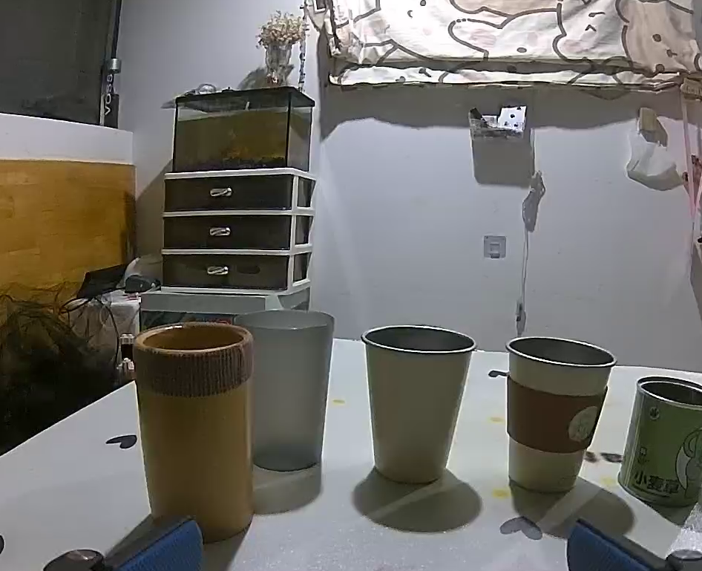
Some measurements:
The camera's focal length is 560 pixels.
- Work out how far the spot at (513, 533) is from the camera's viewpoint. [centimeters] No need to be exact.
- Along the camera's viewing axis, the spot at (513, 533) is 30 cm out.
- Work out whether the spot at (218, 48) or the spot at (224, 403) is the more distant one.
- Comparing the spot at (224, 403) and the spot at (218, 48), the more distant object is the spot at (218, 48).
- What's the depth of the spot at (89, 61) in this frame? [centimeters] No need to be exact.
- Relative to the camera, the spot at (89, 61) sits at a depth of 128 cm.
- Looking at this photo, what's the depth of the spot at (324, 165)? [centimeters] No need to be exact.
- Along the camera's viewing axis, the spot at (324, 165) is 132 cm out.
